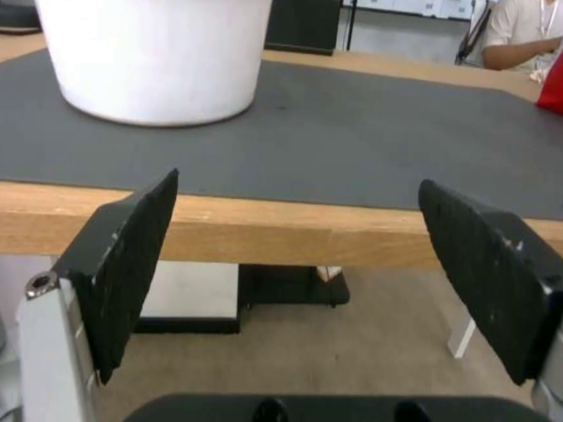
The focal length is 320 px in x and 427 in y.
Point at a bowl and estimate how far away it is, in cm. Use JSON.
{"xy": [151, 45], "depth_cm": 23.9}
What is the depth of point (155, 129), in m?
0.28
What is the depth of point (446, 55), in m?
3.15
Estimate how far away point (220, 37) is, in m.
0.26
